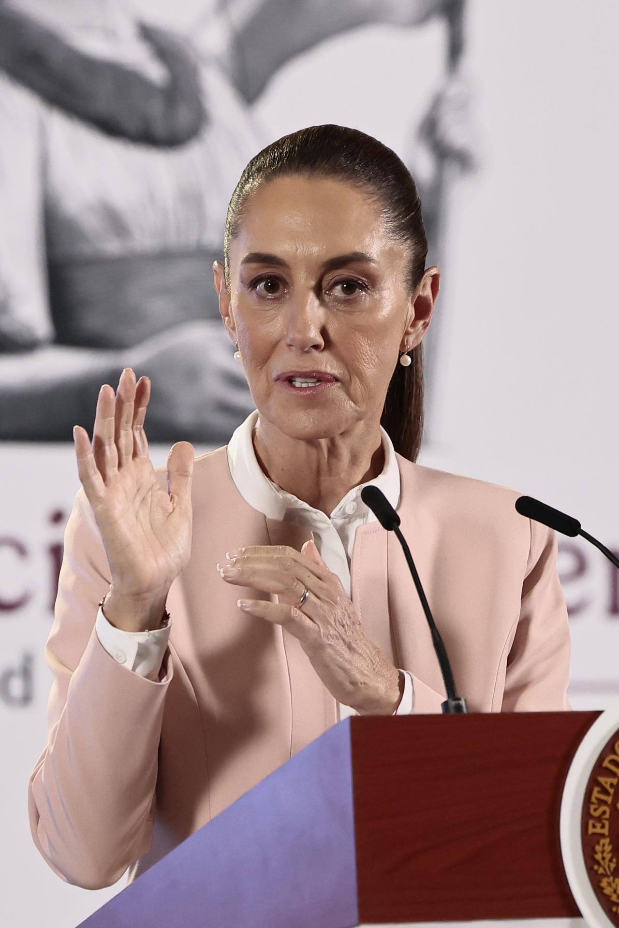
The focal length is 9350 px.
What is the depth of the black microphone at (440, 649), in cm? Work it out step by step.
Edge pixels: (371, 485), (458, 714)
Physical size parallel to the image plane ~ 17.2 cm
Size in pixels = sqrt((458 - 371)**2 + (714 - 485)**2) = 245 px
Depth = focal length * physical size / size in pixels = 9350 * 17.2 / 245 = 656.4 cm
